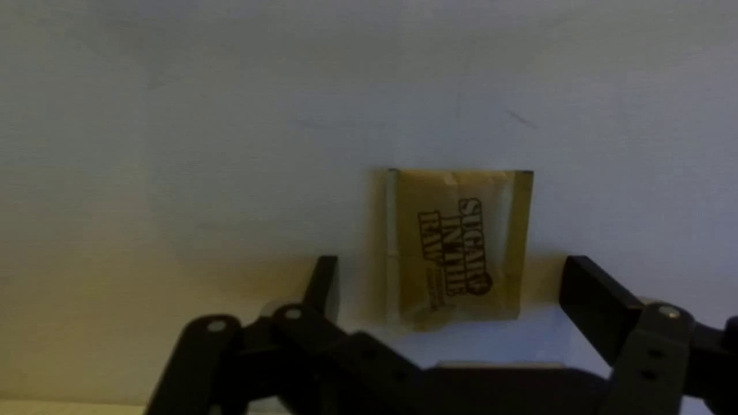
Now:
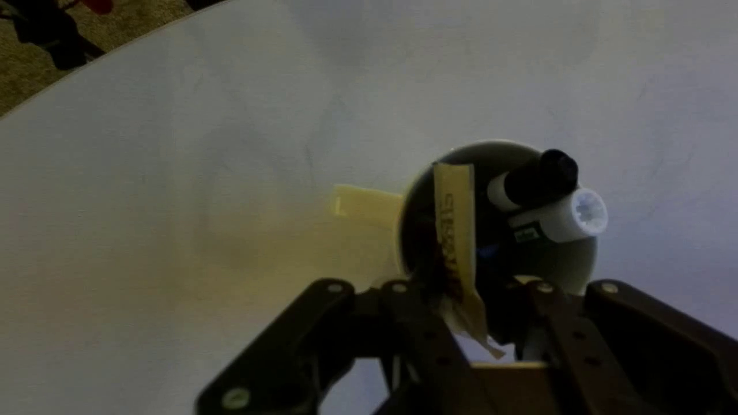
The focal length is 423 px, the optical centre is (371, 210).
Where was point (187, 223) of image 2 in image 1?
out of view
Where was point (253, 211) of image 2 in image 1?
out of view
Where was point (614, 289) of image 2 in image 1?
on the gripper
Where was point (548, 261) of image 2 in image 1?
moved
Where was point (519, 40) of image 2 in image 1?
out of view
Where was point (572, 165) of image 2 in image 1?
moved
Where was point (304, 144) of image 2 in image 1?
out of view
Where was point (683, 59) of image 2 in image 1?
out of view
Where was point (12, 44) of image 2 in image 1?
out of view
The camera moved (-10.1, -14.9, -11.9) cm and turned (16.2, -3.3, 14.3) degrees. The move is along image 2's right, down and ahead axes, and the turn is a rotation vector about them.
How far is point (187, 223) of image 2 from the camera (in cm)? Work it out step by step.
Same point in image 1: out of view, so can't triangulate
Depth by eye: about 27.7 cm
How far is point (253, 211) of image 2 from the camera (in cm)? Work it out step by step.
Same point in image 1: out of view, so can't triangulate
Depth by eye: about 27.7 cm
